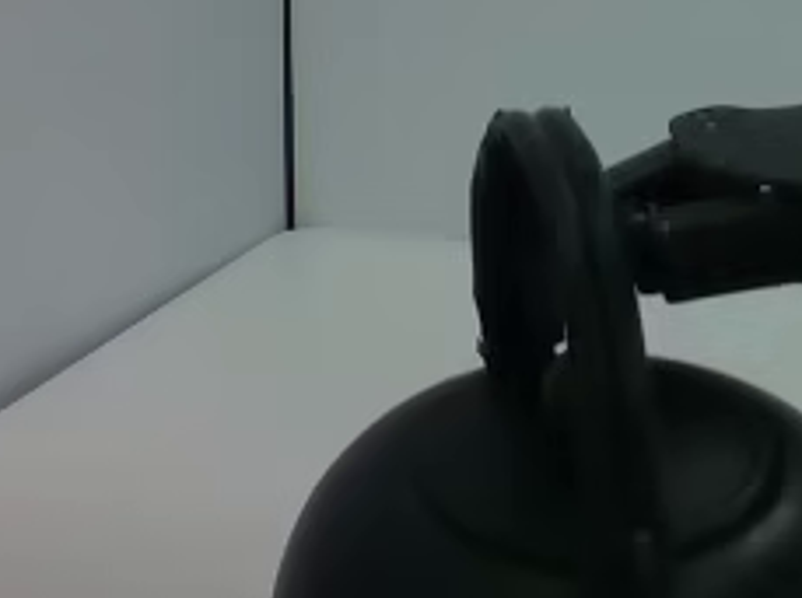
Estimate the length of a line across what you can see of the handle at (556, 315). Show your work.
True span ≈ 8.9 cm
Opposite edges: (519, 114), (602, 557)
Span in the image = sqrt((602 - 519)^2 + (557 - 114)^2) = 451 px
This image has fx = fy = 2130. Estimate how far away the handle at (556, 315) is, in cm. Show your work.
Distance = focal length * true span / span in the image = 2130 * 8.9 / 451 = 42.0 cm
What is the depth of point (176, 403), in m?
0.747
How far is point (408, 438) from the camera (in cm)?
43.3
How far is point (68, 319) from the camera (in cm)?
78.2
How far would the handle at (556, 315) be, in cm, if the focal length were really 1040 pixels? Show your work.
Distance = focal length * true span / span in the image = 1040 * 8.9 / 451 = 20.5 cm
